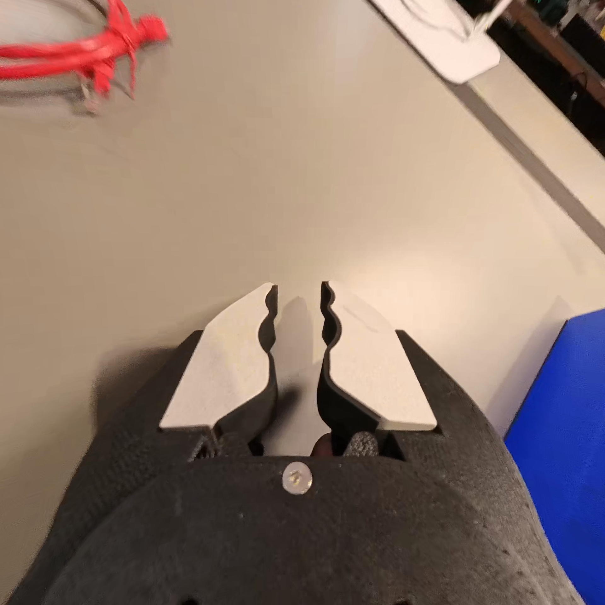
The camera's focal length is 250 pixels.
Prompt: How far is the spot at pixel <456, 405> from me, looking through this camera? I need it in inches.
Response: Roughly 2.7 in.

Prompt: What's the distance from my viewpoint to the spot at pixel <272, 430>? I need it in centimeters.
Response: Roughly 14.6 cm.

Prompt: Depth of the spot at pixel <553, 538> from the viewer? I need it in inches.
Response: Roughly 4.7 in.

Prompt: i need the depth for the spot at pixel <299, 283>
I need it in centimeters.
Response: Roughly 17.8 cm.

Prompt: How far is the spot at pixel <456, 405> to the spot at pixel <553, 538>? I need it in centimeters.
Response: Roughly 12.6 cm.

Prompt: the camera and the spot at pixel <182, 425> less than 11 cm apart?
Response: Yes.

